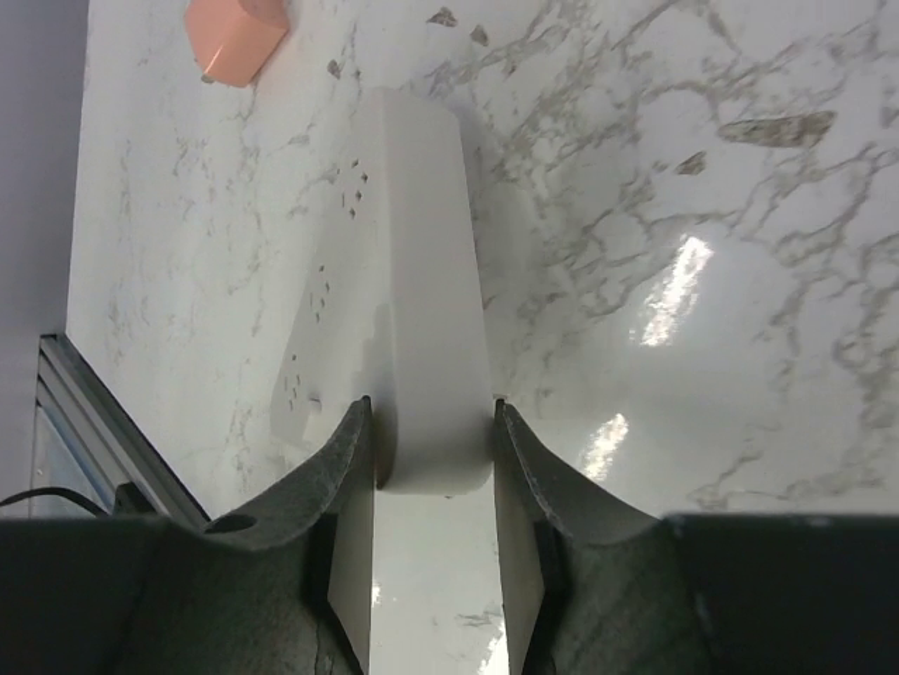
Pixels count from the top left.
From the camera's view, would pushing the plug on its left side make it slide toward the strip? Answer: Yes
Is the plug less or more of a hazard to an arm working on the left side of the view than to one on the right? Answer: More
